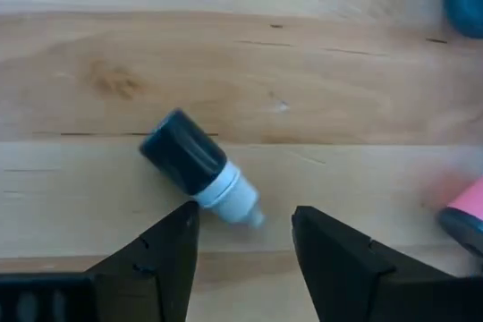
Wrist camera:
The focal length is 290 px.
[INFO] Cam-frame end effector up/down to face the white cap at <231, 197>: Up.
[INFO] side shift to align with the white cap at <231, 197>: Left: 0.7cm.
